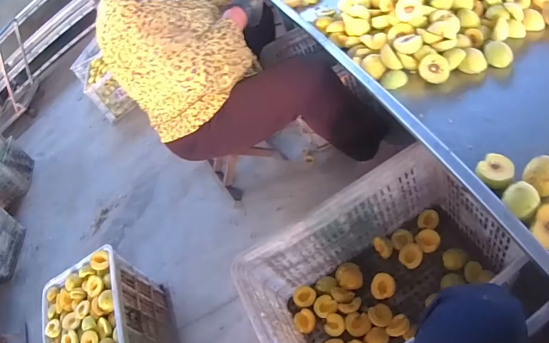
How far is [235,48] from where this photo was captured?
2.800 ft

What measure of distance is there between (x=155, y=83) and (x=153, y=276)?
2.236 feet

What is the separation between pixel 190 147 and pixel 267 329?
0.545 metres

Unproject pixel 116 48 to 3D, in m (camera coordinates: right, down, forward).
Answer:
(-0.379, -0.278, 0.784)

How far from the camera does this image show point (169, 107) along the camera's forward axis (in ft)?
3.077

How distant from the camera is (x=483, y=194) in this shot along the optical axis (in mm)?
471

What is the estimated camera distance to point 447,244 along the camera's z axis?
0.857 m

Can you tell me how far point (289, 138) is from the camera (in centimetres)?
131.3

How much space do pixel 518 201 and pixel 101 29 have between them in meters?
0.914

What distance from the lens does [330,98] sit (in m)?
0.874

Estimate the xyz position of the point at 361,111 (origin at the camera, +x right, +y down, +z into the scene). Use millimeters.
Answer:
(213, -150, 900)

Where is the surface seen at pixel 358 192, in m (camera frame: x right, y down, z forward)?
(0.180, 0.046, 0.795)

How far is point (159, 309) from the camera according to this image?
1034 mm

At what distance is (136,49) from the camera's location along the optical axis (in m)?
0.771

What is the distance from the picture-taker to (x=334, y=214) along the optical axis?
799mm
